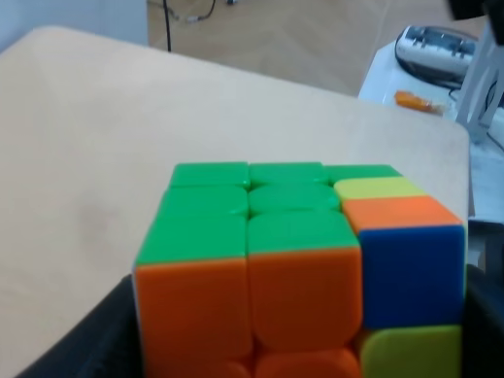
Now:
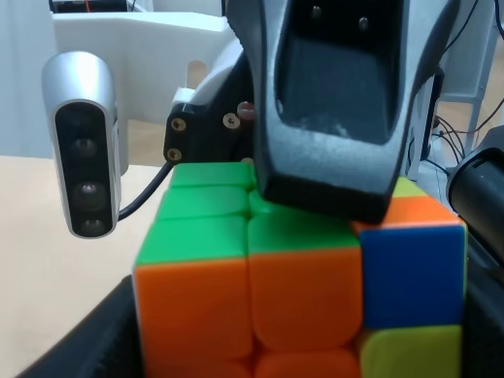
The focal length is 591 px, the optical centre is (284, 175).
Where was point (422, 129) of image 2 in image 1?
out of view
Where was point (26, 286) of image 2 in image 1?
[99, 161]
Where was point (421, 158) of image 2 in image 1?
[499, 105]
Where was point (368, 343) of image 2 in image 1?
moved
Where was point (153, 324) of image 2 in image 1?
on the gripper
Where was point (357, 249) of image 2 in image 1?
moved
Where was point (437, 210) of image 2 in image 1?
on the gripper
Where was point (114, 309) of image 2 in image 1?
on the gripper
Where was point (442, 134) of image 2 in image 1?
out of view
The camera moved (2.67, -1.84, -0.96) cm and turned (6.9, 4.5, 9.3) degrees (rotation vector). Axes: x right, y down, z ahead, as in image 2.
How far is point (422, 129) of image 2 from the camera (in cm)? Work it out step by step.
In image 1: out of view, so can't triangulate
Depth ≈ 104.5 cm
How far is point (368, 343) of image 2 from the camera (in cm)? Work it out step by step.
In image 1: it moved, so can't triangulate
Depth ≈ 9.6 cm
